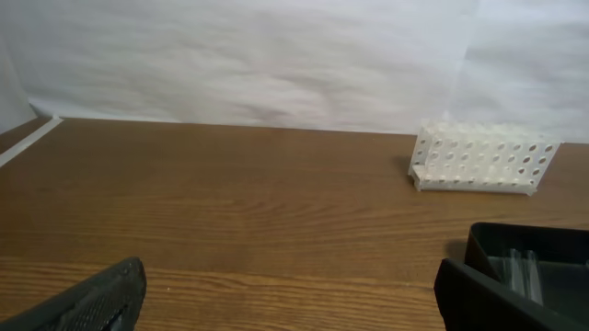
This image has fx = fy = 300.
How close are the fingertips to the rack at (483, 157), distance-wise (centimetres)?
44.7 cm.

To center the gripper on the tray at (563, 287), go left or right?
Right.

In gripper-forward terms, how far away is the tray from the tips (centimetres)?
16.4 cm.

Based on the wrist camera, what up or down move of the end effector aligns it with the tray (centimetres)?
Down: 17.3 cm.

